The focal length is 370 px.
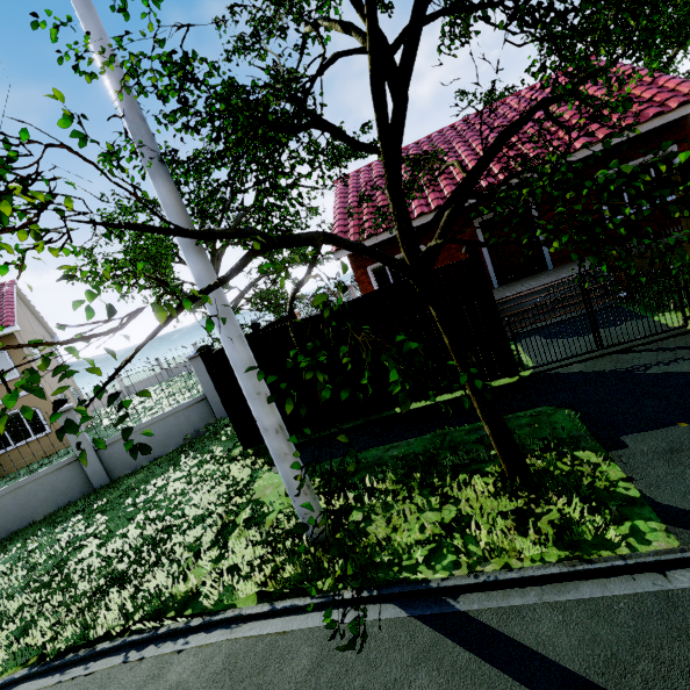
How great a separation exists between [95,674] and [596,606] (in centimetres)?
520

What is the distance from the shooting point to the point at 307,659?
3.39 metres

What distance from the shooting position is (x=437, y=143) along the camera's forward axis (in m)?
14.2

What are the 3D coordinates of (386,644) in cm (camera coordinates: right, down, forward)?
(36, 260, 325)

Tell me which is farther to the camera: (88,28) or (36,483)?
(36,483)

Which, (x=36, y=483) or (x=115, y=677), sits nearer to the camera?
(x=115, y=677)

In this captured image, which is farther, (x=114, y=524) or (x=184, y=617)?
(x=114, y=524)

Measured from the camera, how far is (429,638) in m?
3.16

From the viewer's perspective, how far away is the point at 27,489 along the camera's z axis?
32.4 feet

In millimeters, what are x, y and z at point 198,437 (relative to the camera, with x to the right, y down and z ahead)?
(-4677, 2929, 11873)

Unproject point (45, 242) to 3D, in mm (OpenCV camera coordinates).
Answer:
(-1364, -471, 1696)

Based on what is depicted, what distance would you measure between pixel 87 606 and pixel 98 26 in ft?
23.5

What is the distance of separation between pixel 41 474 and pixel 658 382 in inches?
540

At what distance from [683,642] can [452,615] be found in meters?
1.59

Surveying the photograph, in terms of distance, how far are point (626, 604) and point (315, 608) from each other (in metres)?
2.79

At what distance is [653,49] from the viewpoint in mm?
4508

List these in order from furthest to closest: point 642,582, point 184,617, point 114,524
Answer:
point 114,524 > point 184,617 > point 642,582

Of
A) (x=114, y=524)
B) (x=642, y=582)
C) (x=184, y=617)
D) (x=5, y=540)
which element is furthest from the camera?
(x=5, y=540)

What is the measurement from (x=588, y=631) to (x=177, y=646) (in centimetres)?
409

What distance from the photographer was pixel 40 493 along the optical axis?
394 inches

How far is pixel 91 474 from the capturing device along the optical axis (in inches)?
412

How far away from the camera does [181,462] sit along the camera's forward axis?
1000cm

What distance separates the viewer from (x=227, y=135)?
3.81 meters
